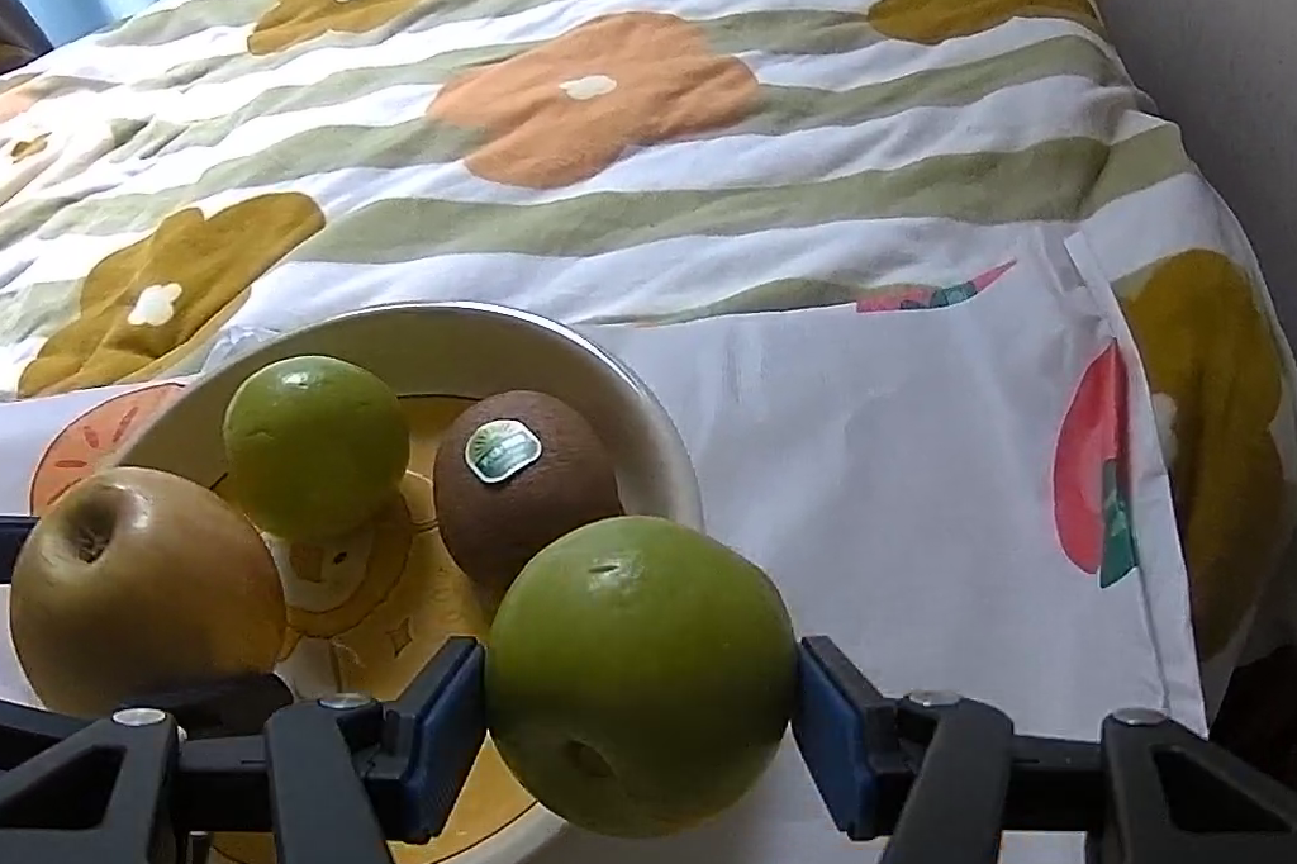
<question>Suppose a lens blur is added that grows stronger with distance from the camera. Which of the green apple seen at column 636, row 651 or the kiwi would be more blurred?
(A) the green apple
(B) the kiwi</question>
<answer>B</answer>
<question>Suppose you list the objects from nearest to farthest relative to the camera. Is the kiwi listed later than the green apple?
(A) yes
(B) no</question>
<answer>A</answer>
